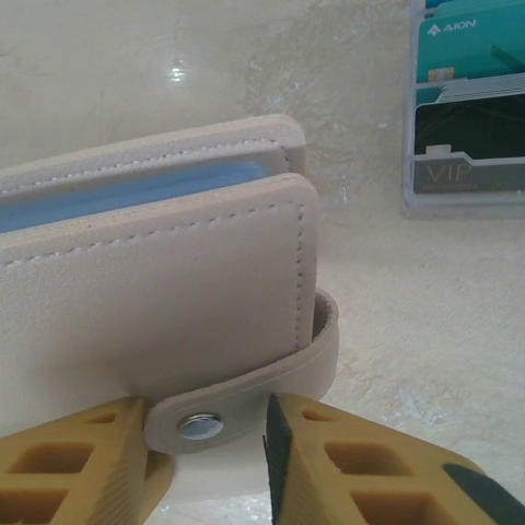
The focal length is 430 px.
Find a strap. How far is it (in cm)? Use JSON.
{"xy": [322, 348], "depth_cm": 9.0}
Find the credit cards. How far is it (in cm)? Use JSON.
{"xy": [489, 129], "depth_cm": 19.4}
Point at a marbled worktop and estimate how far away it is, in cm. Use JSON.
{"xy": [25, 89], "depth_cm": 38.4}
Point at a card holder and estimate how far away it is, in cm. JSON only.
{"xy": [113, 296], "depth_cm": 7.1}
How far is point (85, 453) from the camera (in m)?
0.071
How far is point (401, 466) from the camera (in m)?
0.064
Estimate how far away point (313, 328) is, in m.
0.094
